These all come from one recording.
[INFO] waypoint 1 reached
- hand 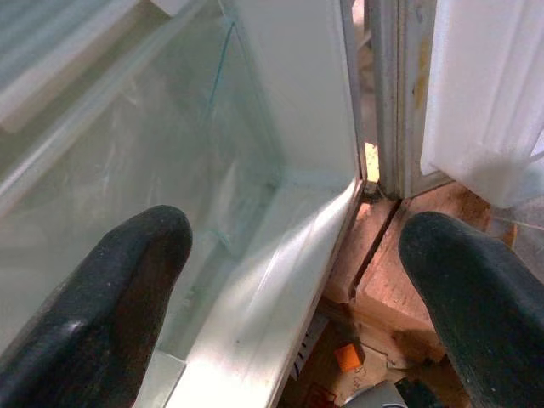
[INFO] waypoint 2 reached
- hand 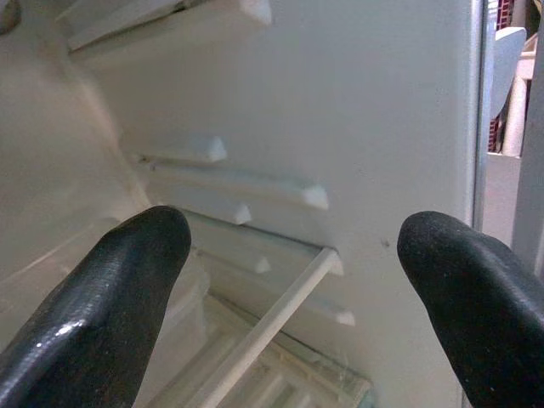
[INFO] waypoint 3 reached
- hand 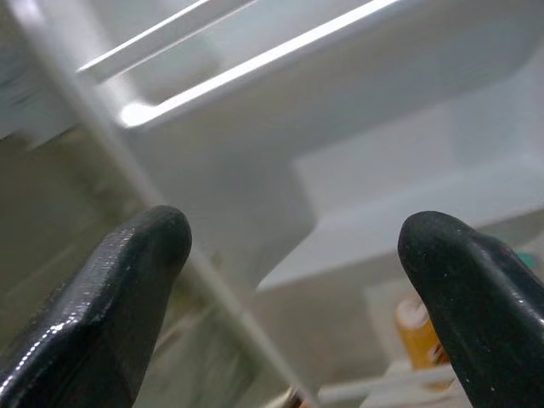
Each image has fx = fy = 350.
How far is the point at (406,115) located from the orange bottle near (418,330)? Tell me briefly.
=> ~274 mm
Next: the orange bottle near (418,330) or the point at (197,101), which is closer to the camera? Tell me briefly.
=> The point at (197,101) is nearer the lens.
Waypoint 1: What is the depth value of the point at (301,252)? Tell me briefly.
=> Estimated at 337 mm.
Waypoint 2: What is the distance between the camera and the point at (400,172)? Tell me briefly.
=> Looks like 166 mm.
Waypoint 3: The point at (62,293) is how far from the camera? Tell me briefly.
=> Close to 60 mm.
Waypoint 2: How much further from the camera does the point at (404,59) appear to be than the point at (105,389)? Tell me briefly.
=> The gap is 75 mm.
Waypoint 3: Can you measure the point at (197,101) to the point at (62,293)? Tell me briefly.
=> Estimated: 222 mm.
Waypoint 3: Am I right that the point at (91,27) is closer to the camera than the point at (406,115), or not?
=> yes
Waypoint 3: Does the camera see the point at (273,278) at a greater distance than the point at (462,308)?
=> yes
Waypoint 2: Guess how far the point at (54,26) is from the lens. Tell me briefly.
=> The camera is 311 mm from the point at (54,26).
